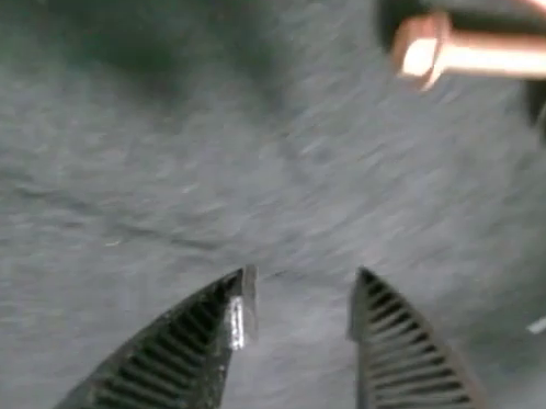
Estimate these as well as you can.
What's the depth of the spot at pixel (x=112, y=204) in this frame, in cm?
about 15.9 centimeters
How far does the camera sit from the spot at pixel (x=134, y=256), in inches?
about 6.6 inches
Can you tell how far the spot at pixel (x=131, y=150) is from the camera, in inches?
about 6.0 inches
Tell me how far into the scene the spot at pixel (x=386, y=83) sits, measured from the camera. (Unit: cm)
about 14.2 centimeters
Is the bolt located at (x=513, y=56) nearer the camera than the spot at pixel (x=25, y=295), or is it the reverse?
the bolt located at (x=513, y=56)
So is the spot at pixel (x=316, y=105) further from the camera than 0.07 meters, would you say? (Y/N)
Y
